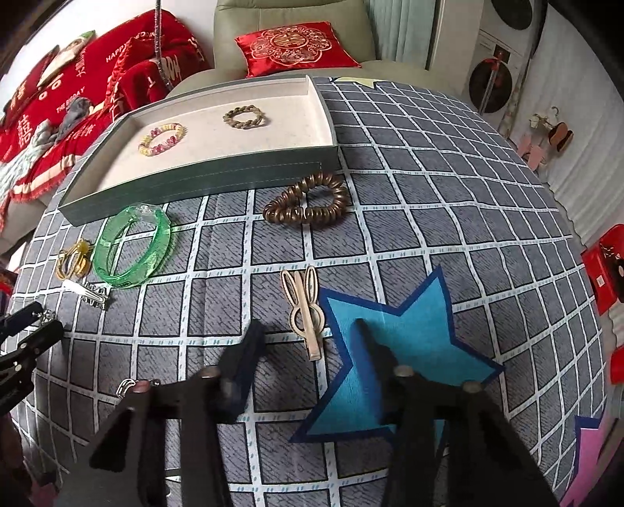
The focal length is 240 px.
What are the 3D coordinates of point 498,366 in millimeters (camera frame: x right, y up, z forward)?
(126, -65, 108)

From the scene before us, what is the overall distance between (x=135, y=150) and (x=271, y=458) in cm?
34.8

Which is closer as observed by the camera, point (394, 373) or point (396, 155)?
point (394, 373)

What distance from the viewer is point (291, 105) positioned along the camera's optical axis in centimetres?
25.9

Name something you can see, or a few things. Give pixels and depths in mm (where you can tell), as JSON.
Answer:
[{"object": "cream rabbit-shaped hair clip", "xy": [306, 312], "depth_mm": 129}, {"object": "brown spiral hair tie", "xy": [308, 203]}]

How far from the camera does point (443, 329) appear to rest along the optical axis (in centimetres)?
12.4

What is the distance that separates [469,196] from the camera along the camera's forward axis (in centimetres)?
18.0

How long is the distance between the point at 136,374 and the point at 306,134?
252 millimetres

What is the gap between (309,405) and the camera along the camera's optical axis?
10.7cm

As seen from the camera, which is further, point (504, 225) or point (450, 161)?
point (450, 161)

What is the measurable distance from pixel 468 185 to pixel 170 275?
27.0 centimetres

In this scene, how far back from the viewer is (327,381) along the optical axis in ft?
0.372

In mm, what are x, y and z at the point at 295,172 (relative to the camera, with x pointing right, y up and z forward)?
(-7, 70, 170)

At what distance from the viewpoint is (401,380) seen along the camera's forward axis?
71mm

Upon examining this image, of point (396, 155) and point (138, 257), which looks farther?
point (396, 155)

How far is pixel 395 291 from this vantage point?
137mm

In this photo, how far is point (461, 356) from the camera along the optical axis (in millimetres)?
115

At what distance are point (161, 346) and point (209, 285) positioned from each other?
5.0cm
